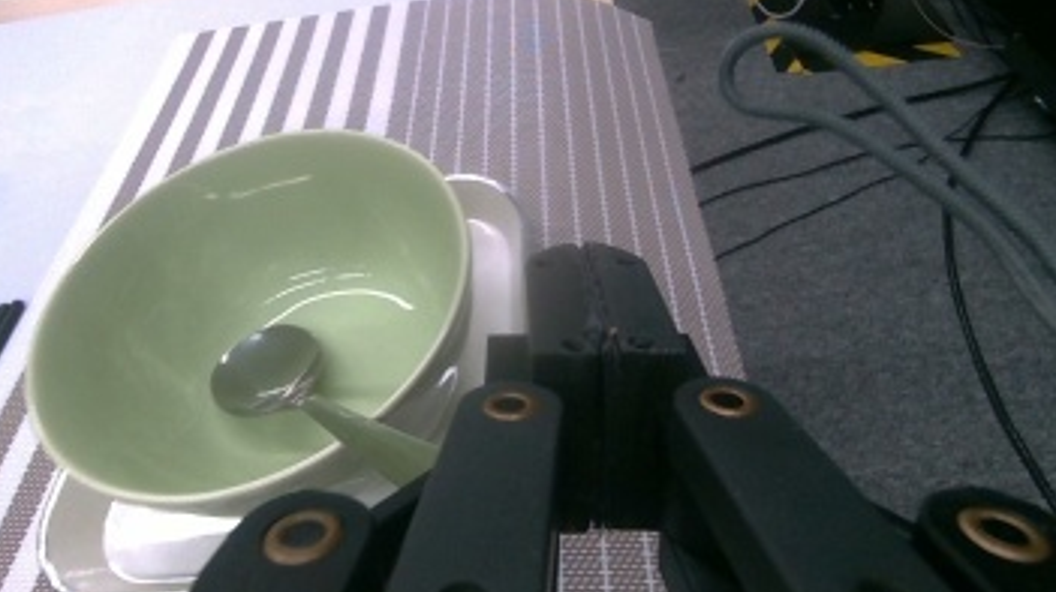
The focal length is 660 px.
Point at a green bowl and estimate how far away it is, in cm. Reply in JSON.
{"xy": [305, 229], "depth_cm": 23.2}
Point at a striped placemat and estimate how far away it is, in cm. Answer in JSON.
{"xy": [503, 76], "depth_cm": 32.9}
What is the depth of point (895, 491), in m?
0.790
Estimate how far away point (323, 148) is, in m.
0.215
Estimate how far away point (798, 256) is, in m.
1.027
